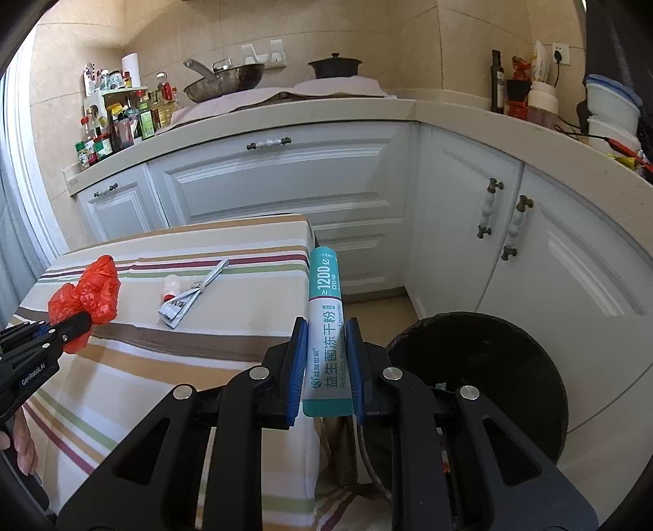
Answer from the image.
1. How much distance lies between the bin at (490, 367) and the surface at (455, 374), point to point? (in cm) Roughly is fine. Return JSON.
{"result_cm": 6}
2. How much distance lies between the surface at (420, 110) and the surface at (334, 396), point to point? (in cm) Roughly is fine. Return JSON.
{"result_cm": 67}
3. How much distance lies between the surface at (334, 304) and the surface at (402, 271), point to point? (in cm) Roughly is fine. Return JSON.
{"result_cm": 85}
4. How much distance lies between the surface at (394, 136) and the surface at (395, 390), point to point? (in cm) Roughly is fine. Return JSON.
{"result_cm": 69}
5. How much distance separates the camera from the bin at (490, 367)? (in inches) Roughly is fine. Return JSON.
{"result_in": 12}
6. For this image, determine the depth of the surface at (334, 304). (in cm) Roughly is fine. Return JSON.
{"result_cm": 12}
